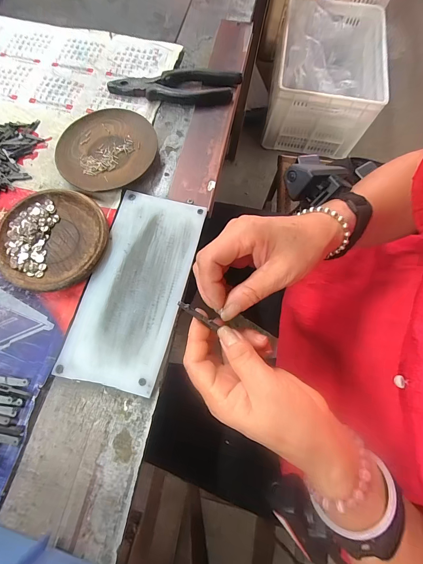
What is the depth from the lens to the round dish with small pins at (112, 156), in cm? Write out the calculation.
Edge pixels: (54, 149), (158, 149)
Actual size parallel to the image plane ~ 12.3 cm
Apparent size = 158 - 54 = 104 px
Focal length ~ 290 px
Depth = focal length * actual size / apparent size = 290 * 12.3 / 104 = 34.3 cm
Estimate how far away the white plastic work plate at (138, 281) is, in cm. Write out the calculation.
Edge pixels: (165, 199), (100, 384)
Actual size parallel to the image plane ~ 19.7 cm
Apparent size = sqrt((165 - 100)**2 + (384 - 199)**2) = 196 px
Depth = focal length * actual size / apparent size = 290 * 19.7 / 196 = 29.1 cm
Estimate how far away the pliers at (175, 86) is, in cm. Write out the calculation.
Edge pixels: (107, 83), (242, 82)
Actual size parallel to the image plane ~ 17.5 cm
Apparent size = sqrt((242 - 107)**2 + (83 - 82)**2) = 135 px
Depth = focal length * actual size / apparent size = 290 * 17.5 / 135 = 37.6 cm
